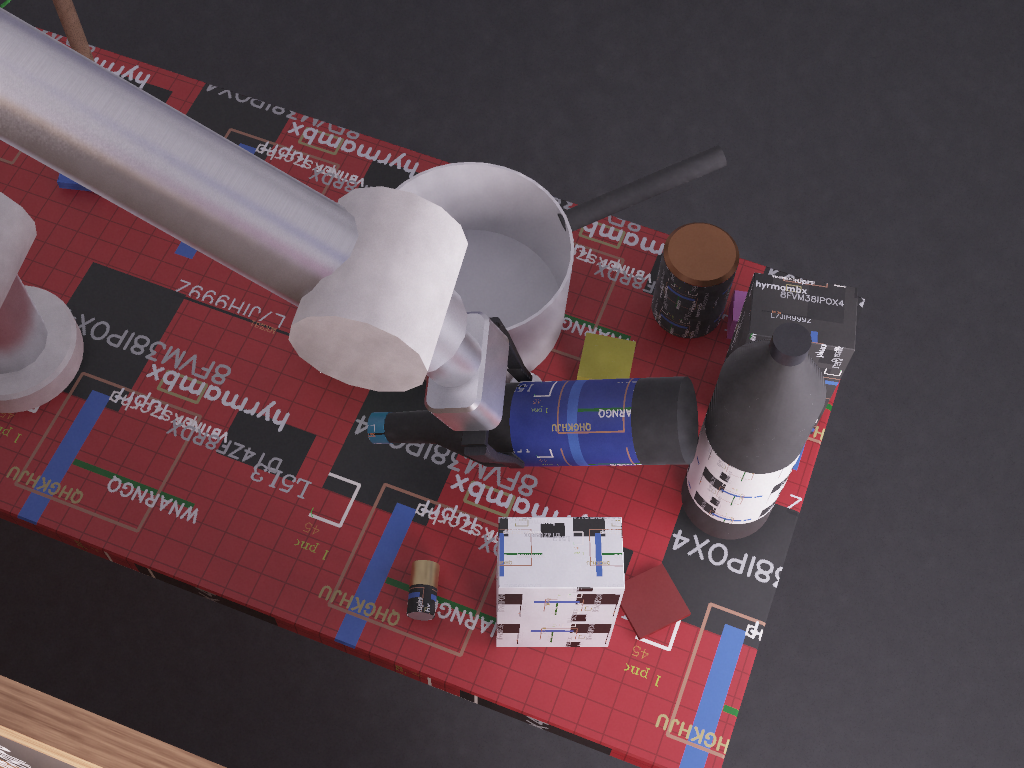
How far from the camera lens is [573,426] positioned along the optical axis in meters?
1.168

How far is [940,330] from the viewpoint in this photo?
2.109m

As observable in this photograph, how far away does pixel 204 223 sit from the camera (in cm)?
90.8

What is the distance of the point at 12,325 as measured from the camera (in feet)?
4.158

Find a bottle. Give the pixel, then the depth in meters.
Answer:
(753, 433), 1.098 meters

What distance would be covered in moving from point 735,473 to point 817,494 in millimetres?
849

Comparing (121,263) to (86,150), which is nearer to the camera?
(86,150)

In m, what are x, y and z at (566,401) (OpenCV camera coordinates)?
(0.047, 0.015, 1.176)

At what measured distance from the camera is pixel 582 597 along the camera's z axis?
3.676 ft

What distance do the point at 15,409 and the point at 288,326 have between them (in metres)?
0.278

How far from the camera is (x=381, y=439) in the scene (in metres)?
1.264

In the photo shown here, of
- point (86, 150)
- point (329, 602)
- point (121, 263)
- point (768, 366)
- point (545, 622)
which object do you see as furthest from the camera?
point (121, 263)

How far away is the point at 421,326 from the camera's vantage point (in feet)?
3.014

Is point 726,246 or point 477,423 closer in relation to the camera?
point 477,423

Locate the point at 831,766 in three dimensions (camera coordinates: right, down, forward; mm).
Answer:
(422, 505, 1796)

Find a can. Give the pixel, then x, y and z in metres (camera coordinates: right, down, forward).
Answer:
[694,279], at (0.175, -0.100, 1.303)

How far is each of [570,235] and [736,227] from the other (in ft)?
3.054

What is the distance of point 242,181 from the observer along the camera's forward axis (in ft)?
2.981

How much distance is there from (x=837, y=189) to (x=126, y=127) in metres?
1.560
